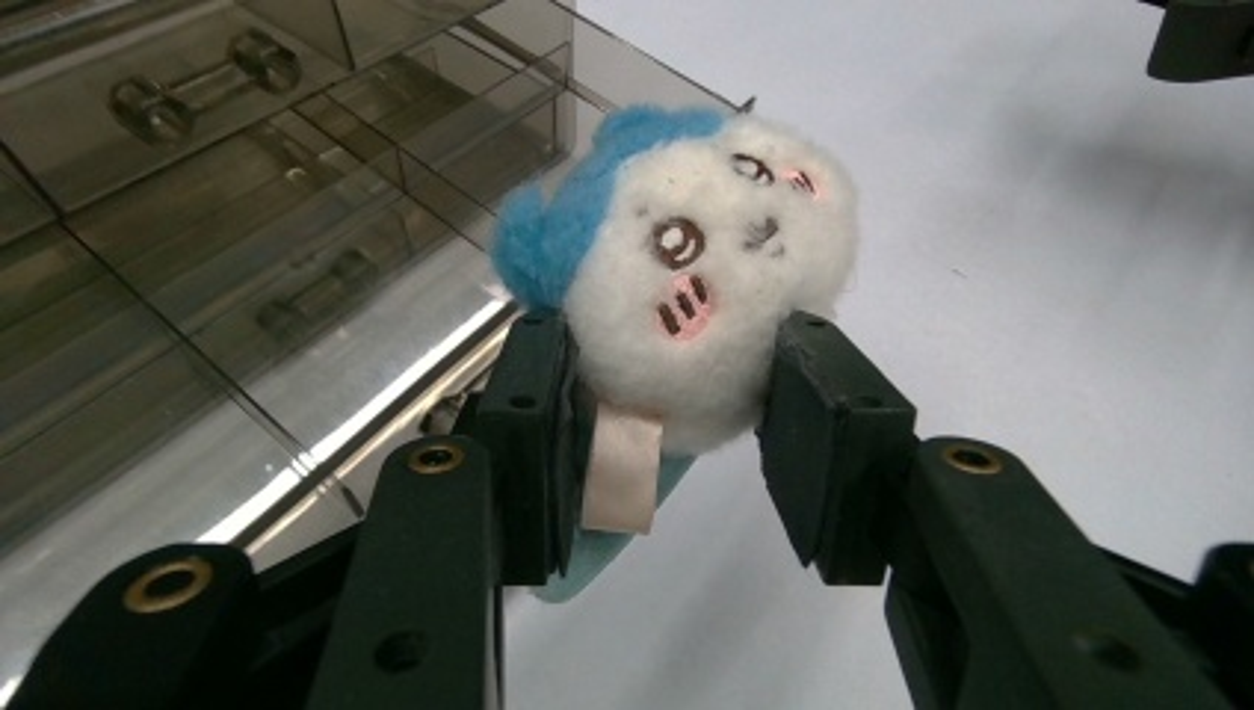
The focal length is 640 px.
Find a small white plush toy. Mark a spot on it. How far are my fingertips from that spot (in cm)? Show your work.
Where the fingertips would meet: at (684, 366), depth ≈ 11.2 cm
Small white plush toy: at (690, 238), depth ≈ 8.3 cm
Ahead = object depth - fingertip depth = 8.3 - 11.2 = -2.9 cm
Right of the fingertips ≈ -0.2 cm
Down from the fingertips ≈ -1.7 cm
Total distance = √(ahead² + right² + down²) = √((-2.9)² + (-0.2)² + (-1.7)²) = 3.4 cm
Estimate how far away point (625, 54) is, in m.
0.198
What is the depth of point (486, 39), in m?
0.191
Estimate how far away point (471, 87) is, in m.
0.189
